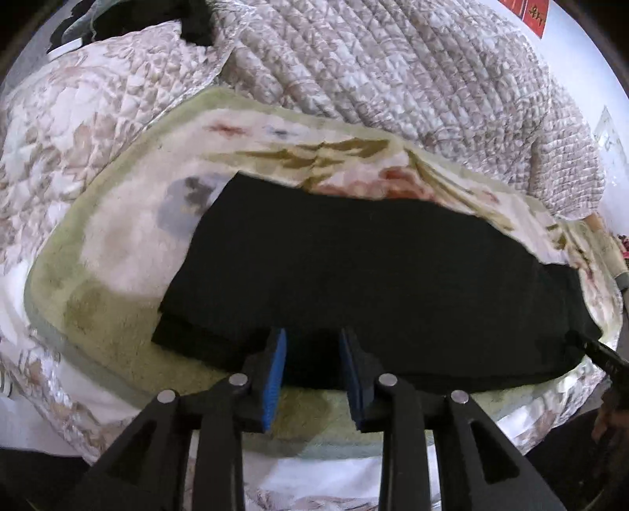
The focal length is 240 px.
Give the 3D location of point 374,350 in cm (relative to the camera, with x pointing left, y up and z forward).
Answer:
(-3.7, -4.7, 13.2)

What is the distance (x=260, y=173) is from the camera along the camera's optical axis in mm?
231

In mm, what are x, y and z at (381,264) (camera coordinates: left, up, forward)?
(-52, 4, 172)

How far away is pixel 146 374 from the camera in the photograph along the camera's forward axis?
0.097 m

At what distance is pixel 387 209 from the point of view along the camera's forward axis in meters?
0.221

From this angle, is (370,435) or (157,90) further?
(157,90)

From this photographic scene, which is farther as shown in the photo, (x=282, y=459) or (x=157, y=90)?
(x=157, y=90)

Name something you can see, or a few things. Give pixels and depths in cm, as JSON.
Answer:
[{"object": "pants", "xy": [372, 276], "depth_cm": 16.3}, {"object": "floral blanket", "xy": [118, 251], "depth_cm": 13.1}]

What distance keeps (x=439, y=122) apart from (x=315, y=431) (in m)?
0.585

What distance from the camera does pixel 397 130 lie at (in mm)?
435

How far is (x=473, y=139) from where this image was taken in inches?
16.59

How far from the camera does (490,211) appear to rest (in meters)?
0.339

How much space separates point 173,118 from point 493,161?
728mm

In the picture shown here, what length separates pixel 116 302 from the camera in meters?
0.113

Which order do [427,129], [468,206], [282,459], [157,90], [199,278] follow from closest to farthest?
[282,459], [199,278], [157,90], [468,206], [427,129]

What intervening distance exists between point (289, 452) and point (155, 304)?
0.370 ft

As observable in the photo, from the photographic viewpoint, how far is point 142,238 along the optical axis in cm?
14.2

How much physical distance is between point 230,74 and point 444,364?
1.849 feet
